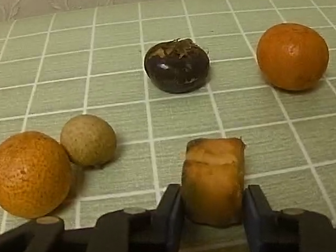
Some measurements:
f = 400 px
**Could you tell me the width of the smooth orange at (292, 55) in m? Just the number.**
0.04

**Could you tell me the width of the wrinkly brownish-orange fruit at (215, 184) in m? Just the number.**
0.02

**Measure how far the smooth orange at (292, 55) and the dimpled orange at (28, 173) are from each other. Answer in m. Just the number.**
0.15

